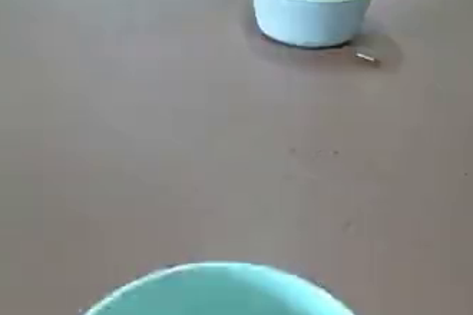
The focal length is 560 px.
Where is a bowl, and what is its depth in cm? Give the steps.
Position in the image: (306, 23)
Edges: (254, 10), (359, 24)
Size in the image = √((359 - 254)² + (24 - 10)²) = 106 px
Actual size ≈ 9.8 cm
Distance = focal length · actual size / size in the image = 560 · 9.8 / 106 = 51.8 cm
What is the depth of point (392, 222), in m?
0.305
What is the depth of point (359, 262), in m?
0.277
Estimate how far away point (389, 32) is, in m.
0.560
